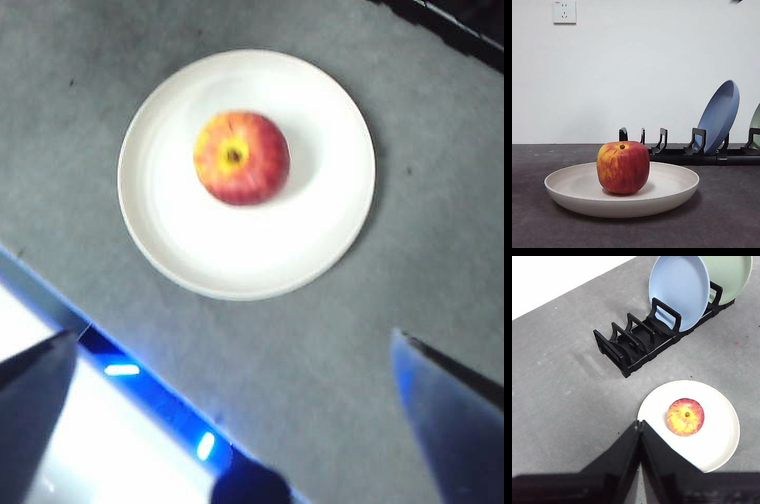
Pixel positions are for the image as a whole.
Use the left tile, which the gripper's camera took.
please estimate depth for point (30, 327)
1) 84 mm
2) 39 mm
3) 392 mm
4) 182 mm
3
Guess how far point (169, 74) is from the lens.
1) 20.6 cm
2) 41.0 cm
2
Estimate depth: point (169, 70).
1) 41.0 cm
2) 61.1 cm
1
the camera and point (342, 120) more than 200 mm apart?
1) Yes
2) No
1
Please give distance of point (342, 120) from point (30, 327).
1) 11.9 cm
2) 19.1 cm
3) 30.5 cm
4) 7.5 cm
3
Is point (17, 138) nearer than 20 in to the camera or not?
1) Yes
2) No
1
